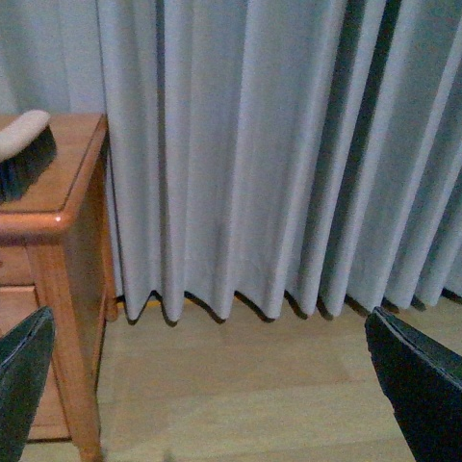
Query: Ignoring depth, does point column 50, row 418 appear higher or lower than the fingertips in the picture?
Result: lower
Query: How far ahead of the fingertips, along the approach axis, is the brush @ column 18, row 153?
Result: 346 mm
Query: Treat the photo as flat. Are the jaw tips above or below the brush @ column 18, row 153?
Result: below
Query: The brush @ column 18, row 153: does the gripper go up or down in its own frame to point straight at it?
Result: down
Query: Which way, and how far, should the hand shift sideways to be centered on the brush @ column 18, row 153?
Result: 188 mm to the left
